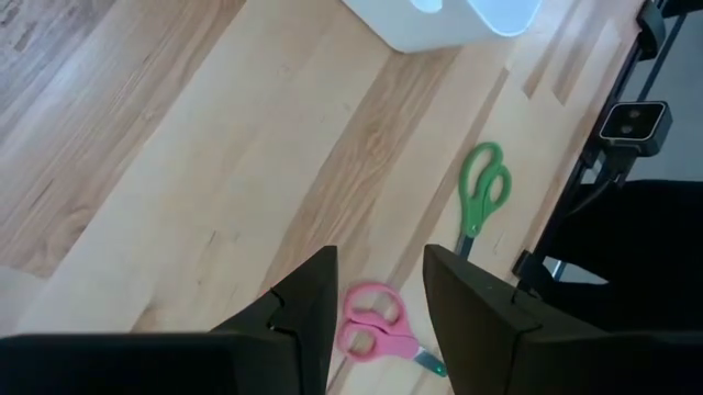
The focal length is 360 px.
Operator: Which border of the image, left or right, is farther from the green scissors near (x=479, y=206)?
Robot: Left
Operator: To slide the green scissors near (x=479, y=206) toward the centre of the photo, which side of it should I push, left or right?
Robot: Right
